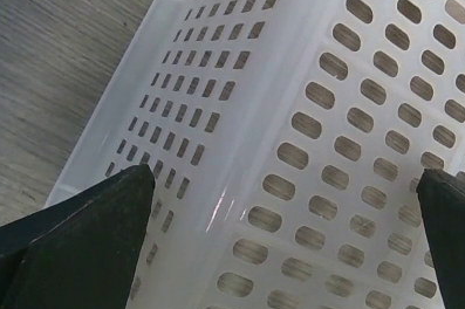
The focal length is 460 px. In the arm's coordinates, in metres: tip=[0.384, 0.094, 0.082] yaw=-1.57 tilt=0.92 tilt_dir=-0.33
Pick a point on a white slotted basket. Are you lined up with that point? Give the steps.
White slotted basket: at (328, 48)
Where the gripper would land if lowered straight down: (285, 178)
Gap right in the image ≈ 0.002 m
Gap up in the image ≈ 0.038 m
Image right, in the arm's axes = (cos(yaw), sin(yaw)) = (cos(-1.57), sin(-1.57)) = (0.001, -1.000)
Image up, in the arm's axes = (-sin(yaw), cos(yaw)) = (1.000, 0.001)
Move = gap right × image right + gap up × image up = 0.002 × (0.001, -1.000) + 0.038 × (1.000, 0.001) = (0.038, -0.002) m
New position = tip + move = (0.384, 0.094) + (0.038, -0.002) = (0.422, 0.092) m
Distance to move = √(0.038² + (-0.002)²) = 0.038 m
Lined up (within 0.02 m)? 0.038 ≥ 0.02, so no
